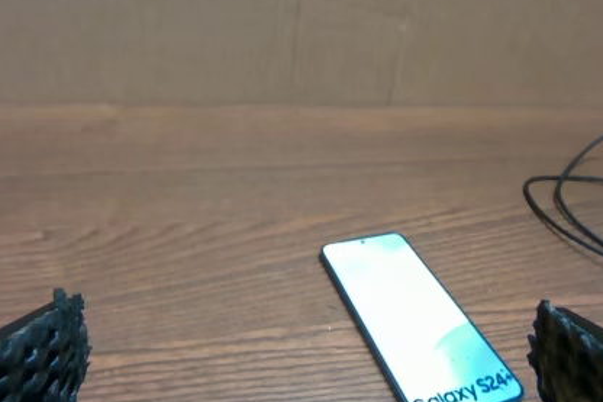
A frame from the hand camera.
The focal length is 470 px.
The lateral shift required before the jaws line up with the phone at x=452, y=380 is 8.4 centimeters to the right.
Looking down the gripper's axis, the fingertips are behind the phone by 12.3 centimeters.
